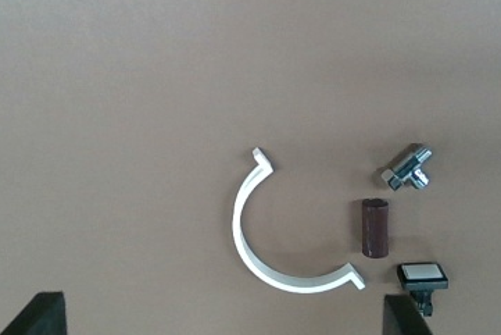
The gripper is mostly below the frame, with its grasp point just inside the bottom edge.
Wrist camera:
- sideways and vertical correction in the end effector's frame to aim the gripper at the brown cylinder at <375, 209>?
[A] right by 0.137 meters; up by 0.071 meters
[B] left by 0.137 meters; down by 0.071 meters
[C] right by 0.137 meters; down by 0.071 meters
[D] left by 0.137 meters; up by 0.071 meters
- C
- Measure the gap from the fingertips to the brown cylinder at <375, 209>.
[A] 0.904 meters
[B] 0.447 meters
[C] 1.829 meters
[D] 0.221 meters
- B
